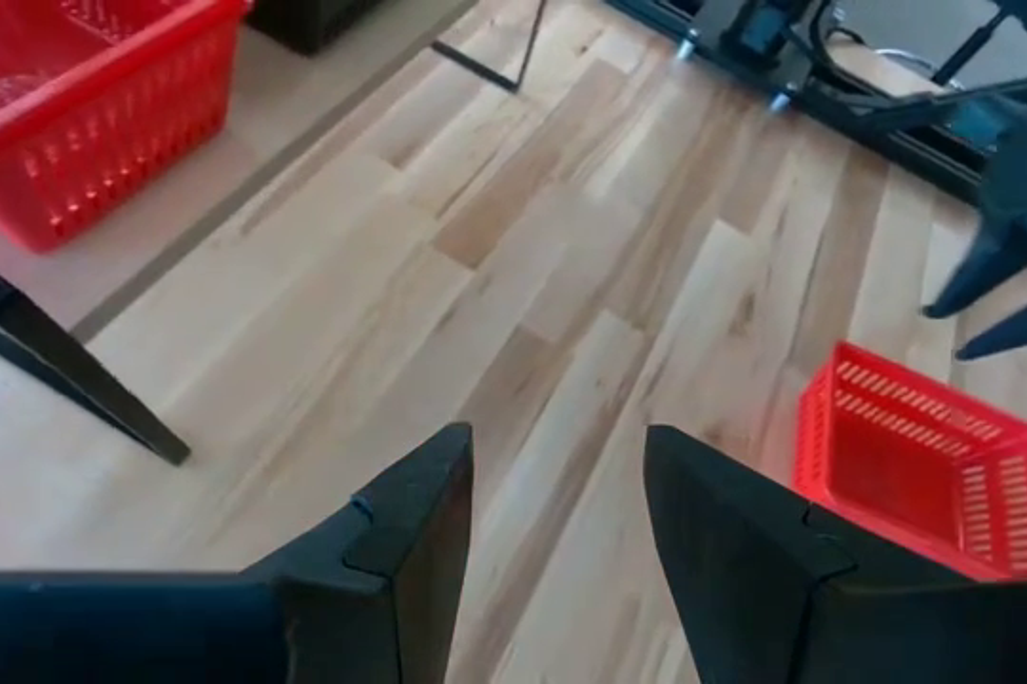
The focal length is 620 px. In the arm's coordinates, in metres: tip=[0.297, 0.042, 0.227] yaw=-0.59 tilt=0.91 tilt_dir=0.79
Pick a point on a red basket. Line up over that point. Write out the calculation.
Red basket: at (921, 464)
Spot straight below the gripper: (426, 625)
Offset right in the image ~ 0.348 m
Offset up in the image ~ 0.115 m
Image right, in the arm's axes = (cos(yaw), sin(yaw)) = (cos(-0.59), sin(-0.59)) = (0.831, -0.556)
Image up, in the arm's axes = (-sin(yaw), cos(yaw)) = (0.556, 0.831)
Move = offset right * image right + offset up * image up = 0.348 * (0.831, -0.556) + 0.115 * (0.556, 0.831) = (0.353, -0.098) m
New position = tip + move = (0.297, 0.042) + (0.353, -0.098) = (0.650, -0.056) m
Length of the move = sqrt(0.353**2 + (-0.098)**2) = 0.366 m
Lined up already (within 0.02 m)? 0.366 >= 0.02, so no
